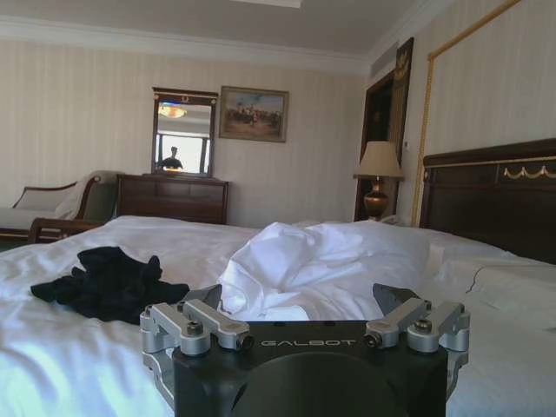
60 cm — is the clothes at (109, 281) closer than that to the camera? No
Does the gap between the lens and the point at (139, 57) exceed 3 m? Yes
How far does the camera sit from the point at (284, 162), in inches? ~163.7 in
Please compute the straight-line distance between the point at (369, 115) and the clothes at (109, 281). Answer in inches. ~148.6 in
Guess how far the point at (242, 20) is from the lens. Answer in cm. ~339.7 cm
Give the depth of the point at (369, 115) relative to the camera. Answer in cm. ~403.5 cm
